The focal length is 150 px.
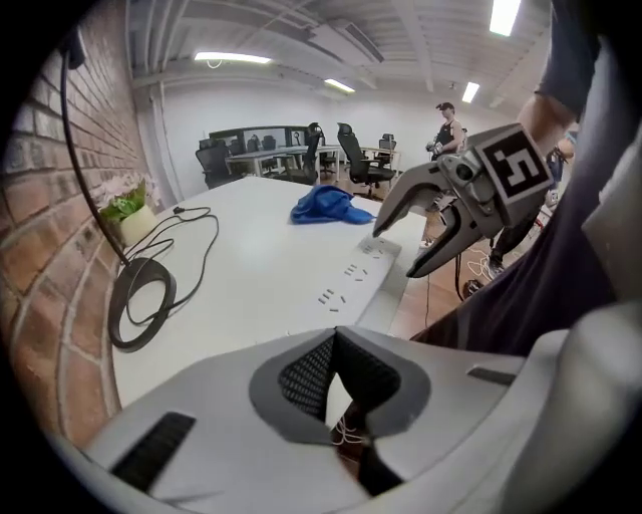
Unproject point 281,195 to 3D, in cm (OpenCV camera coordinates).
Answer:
(-16.1, -16.9, 43.7)

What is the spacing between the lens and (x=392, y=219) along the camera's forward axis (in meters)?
0.167

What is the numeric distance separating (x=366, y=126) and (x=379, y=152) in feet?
4.916

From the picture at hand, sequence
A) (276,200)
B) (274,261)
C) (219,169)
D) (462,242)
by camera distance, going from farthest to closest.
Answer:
1. (219,169)
2. (276,200)
3. (274,261)
4. (462,242)

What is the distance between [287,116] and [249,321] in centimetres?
498.8

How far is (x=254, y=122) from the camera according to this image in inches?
108.69

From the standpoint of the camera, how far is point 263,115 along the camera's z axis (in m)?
2.827

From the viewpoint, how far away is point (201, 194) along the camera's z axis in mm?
496

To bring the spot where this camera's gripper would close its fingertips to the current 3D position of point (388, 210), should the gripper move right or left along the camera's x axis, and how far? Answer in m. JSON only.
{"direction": "right", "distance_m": 0.055}

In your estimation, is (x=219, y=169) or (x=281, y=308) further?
(x=219, y=169)

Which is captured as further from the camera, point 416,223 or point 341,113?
point 341,113

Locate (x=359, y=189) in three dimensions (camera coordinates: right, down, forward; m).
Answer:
(0.506, -1.189, 2.814)

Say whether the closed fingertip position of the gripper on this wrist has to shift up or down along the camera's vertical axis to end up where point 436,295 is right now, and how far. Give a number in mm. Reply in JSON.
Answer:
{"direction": "down", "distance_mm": 310}

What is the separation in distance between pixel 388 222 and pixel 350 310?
0.107 m

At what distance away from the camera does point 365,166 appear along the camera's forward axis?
180.7 centimetres

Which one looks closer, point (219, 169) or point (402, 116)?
point (219, 169)

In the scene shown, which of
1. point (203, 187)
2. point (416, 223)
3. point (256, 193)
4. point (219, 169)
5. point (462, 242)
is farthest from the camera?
point (203, 187)

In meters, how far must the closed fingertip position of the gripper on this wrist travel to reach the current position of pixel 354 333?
0.017

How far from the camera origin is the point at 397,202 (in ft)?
0.526

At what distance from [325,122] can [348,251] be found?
223.61 inches

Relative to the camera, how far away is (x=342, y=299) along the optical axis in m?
0.162

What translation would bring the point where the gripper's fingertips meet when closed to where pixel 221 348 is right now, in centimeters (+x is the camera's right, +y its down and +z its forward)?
(-12.0, 4.5, 0.5)

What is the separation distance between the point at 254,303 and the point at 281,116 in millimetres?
4877

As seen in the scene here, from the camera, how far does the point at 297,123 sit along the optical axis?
3524 millimetres

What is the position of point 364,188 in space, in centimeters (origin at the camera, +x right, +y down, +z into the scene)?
(61.6, -123.4, 286.2)

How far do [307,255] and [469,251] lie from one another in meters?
2.092

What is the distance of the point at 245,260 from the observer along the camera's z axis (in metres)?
0.214
